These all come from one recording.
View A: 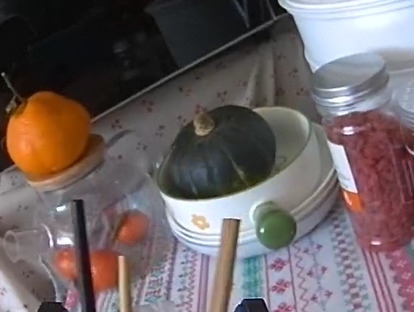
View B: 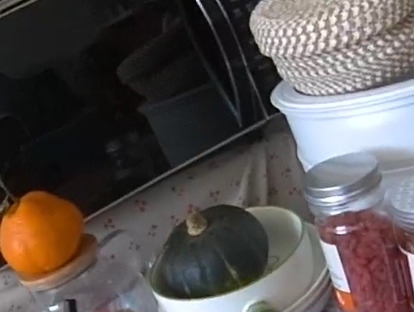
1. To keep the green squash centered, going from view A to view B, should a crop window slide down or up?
Down.
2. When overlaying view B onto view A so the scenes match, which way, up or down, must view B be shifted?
Up.
